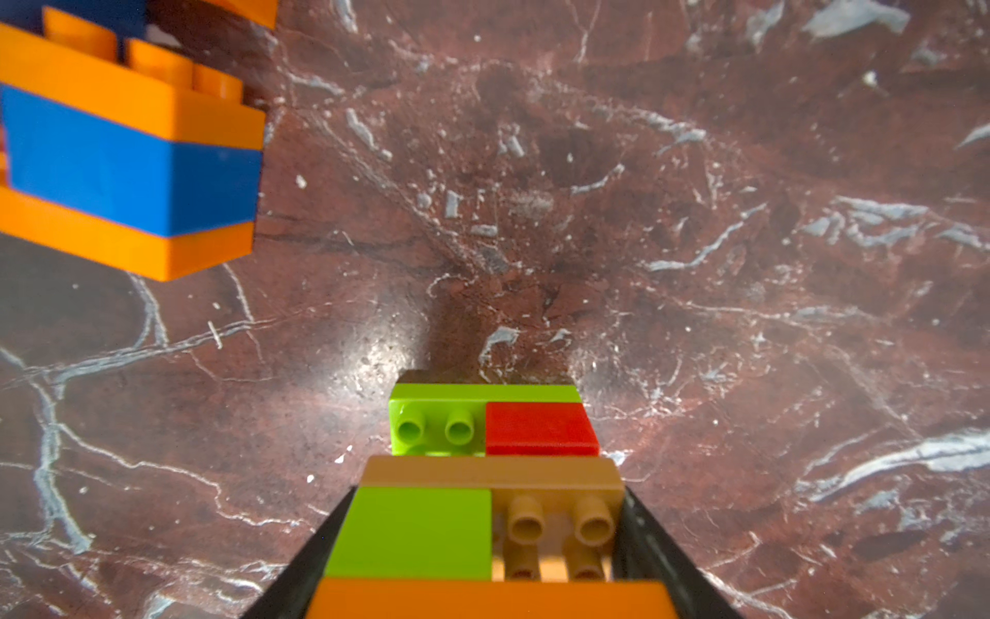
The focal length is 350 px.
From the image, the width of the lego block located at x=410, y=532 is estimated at 0.018 metres.
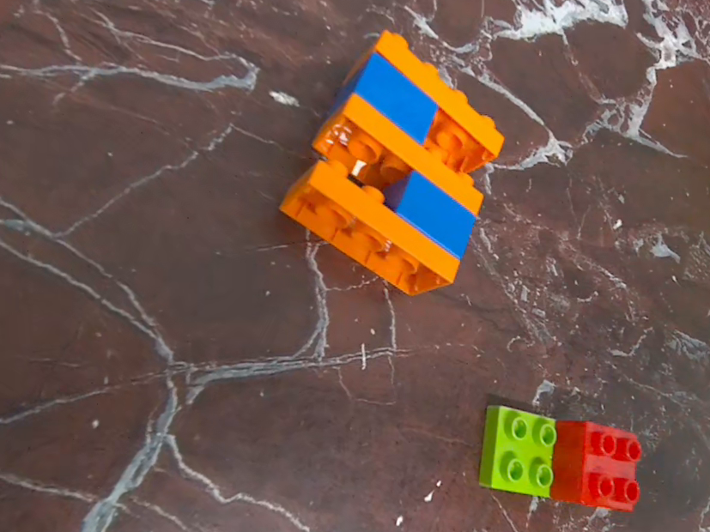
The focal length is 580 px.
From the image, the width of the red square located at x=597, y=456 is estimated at 0.036 metres.
